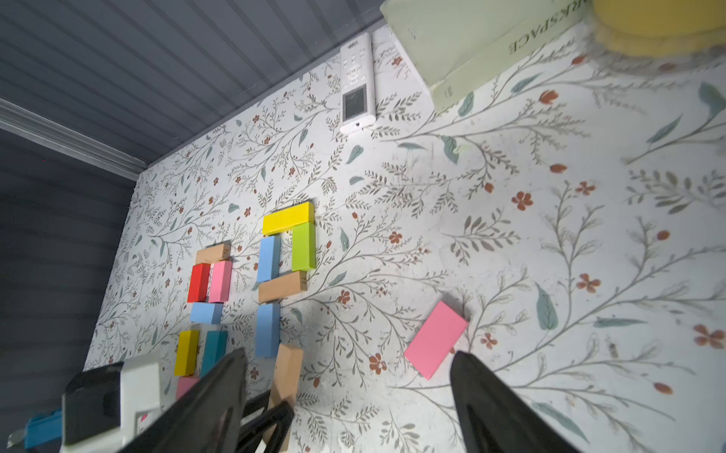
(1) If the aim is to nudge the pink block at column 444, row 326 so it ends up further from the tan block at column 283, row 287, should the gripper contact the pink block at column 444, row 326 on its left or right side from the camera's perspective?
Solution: left
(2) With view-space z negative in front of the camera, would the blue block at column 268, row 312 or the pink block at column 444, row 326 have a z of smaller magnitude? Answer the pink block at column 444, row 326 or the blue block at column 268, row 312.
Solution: the pink block
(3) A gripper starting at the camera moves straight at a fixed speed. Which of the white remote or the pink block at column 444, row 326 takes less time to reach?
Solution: the pink block
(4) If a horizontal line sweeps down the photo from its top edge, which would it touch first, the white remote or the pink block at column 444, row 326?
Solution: the white remote
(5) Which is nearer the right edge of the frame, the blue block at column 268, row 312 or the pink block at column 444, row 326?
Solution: the pink block
